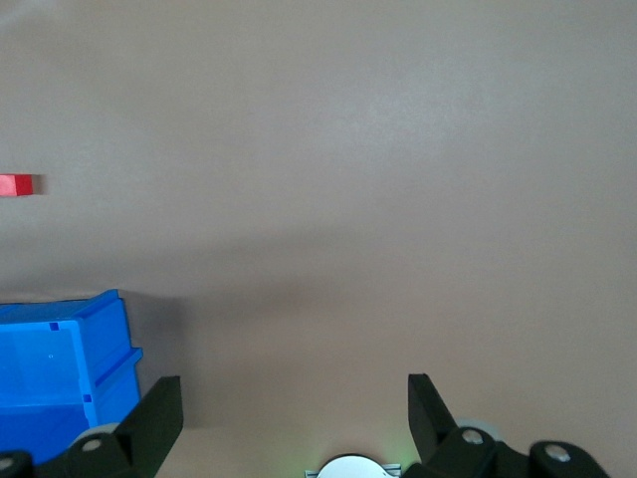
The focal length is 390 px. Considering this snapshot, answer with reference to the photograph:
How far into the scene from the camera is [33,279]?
70.2 centimetres

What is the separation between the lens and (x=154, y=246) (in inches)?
26.62

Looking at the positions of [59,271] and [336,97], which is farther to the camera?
[59,271]

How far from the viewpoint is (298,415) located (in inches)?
28.44

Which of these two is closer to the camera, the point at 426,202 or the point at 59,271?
the point at 426,202

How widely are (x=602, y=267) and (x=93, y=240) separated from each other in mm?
877

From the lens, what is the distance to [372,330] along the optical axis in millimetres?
681

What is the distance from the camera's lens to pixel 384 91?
1.981 feet

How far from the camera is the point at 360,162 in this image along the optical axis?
2.057ft

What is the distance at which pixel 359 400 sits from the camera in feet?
2.324

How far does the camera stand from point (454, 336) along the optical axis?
673 millimetres

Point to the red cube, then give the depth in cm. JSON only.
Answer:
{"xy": [17, 183], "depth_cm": 63.7}

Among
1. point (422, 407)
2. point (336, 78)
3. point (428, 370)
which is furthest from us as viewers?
point (428, 370)

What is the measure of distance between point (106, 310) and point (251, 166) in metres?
0.339

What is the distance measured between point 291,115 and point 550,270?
0.502 meters

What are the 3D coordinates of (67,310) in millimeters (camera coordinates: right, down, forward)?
(-412, 113, 619)

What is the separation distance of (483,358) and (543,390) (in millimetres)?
127

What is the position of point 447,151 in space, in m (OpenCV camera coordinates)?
(0.202, -0.142, 0.615)
